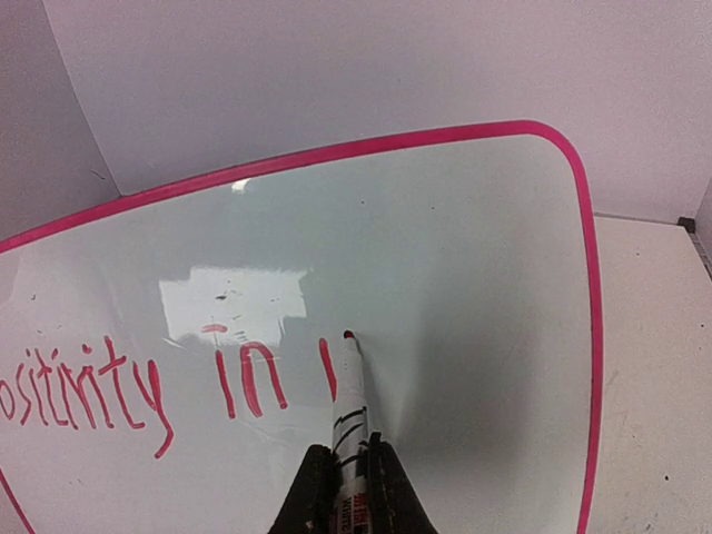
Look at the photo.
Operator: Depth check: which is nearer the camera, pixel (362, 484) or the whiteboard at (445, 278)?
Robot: pixel (362, 484)
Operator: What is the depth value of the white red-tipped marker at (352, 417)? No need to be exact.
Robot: 100 millimetres
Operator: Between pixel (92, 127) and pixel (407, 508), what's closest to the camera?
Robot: pixel (407, 508)
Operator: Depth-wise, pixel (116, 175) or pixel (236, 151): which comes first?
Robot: pixel (236, 151)
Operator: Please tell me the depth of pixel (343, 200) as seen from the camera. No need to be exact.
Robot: 130 millimetres
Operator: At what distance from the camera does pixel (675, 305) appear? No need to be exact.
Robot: 324 millimetres
